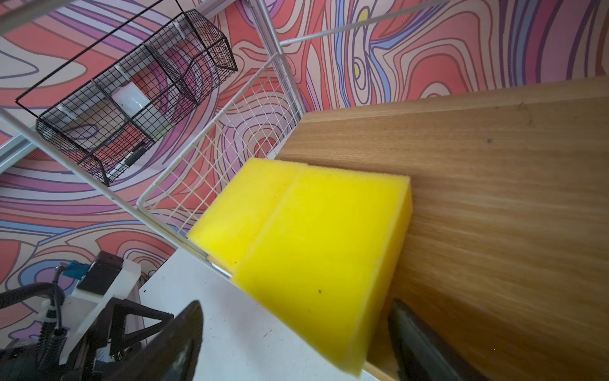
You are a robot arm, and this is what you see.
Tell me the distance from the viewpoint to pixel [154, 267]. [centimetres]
Close to 65.9 centimetres.
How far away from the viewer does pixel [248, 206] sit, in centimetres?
Pixel [248, 206] sits about 15.9 centimetres away.
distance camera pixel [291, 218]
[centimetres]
Roughly 12.6 centimetres.
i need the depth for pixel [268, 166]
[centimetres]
The camera is 17.7 centimetres from pixel [268, 166].
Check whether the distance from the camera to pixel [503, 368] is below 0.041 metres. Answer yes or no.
no
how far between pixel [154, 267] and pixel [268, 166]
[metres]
0.675 metres
